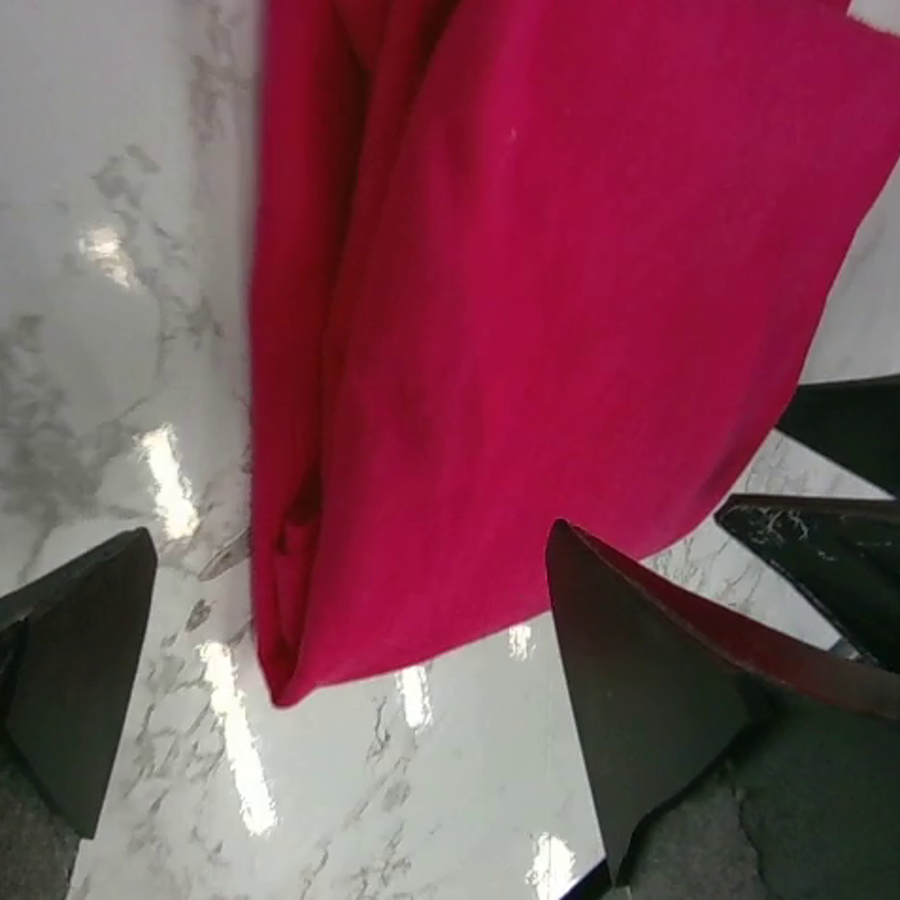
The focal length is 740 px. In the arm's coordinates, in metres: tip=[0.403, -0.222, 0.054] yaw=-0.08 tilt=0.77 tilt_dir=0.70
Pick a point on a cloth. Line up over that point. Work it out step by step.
Cloth: at (559, 219)
Where the gripper would land: (259, 482)
Offset right in the picture ~ 0.061 m
Offset up in the picture ~ 0.060 m
Picture right, in the arm's axes = (cos(yaw), sin(yaw)) = (cos(-0.08), sin(-0.08)) = (0.997, -0.080)
Picture up, in the arm's axes = (-sin(yaw), cos(yaw)) = (0.080, 0.997)
Move = offset right * picture right + offset up * picture up = 0.061 * (0.997, -0.080) + 0.060 * (0.080, 0.997) = (0.066, 0.055) m
New position = tip + move = (0.403, -0.222) + (0.066, 0.055) = (0.469, -0.167) m
Distance to move = sqrt(0.066**2 + 0.055**2) = 0.086 m
Lined up to begin with (within 0.02 m)? 0.086 >= 0.02, so no
